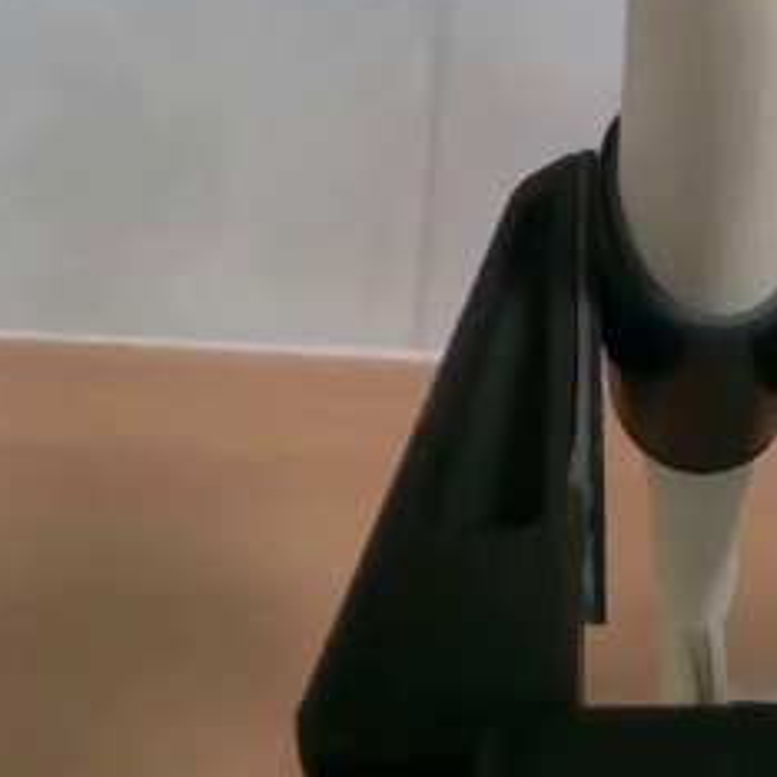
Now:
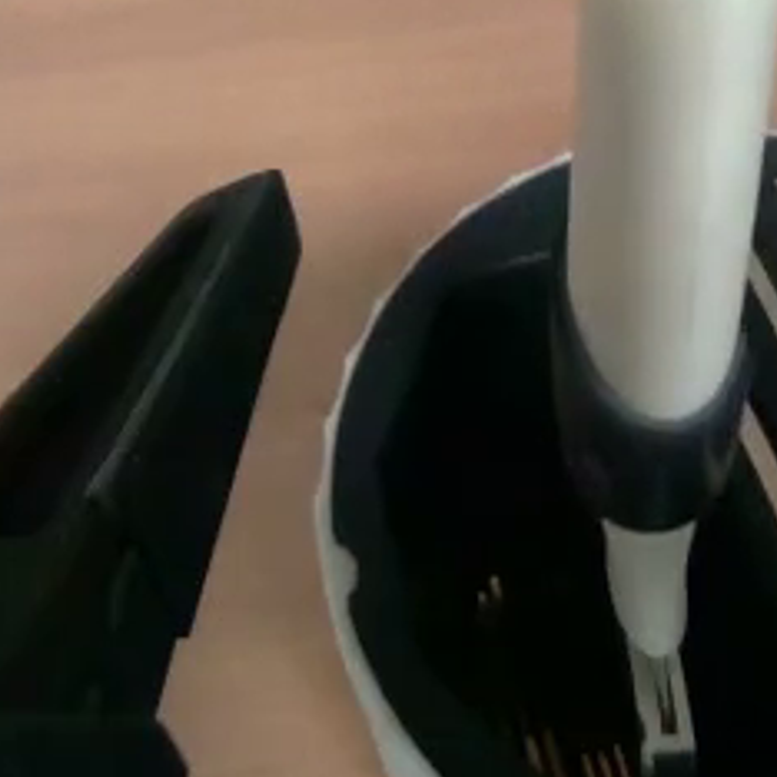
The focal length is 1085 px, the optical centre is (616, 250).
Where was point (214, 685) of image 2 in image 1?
out of view
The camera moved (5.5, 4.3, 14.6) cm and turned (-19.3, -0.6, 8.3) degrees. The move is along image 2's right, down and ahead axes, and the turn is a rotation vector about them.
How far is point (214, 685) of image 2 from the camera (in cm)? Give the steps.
In image 1: out of view, so can't triangulate
Depth by eye ≈ 31.5 cm
